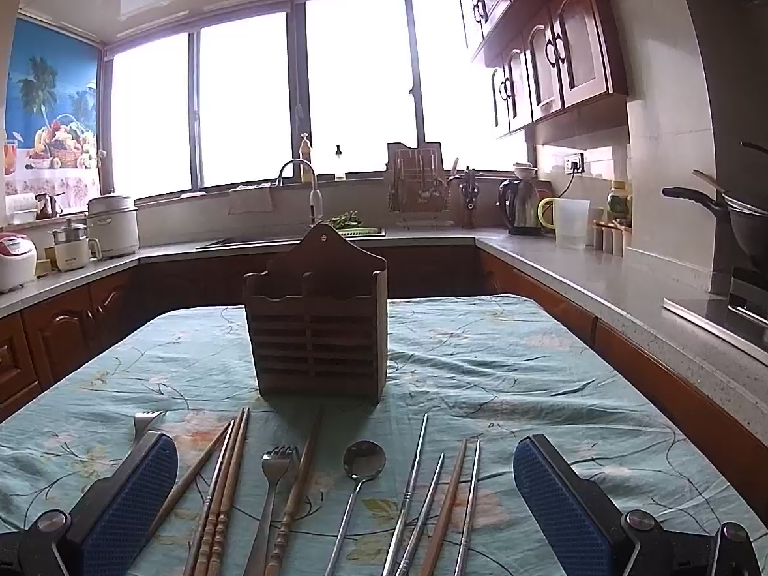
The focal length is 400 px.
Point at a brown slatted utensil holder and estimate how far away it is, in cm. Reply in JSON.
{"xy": [315, 310], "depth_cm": 40.5}
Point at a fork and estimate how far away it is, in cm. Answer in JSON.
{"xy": [279, 458], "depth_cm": 31.6}
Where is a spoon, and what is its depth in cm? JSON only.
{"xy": [362, 461], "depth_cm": 30.9}
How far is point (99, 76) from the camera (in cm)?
191.6
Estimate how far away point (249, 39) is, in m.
1.909
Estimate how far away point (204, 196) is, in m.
2.022
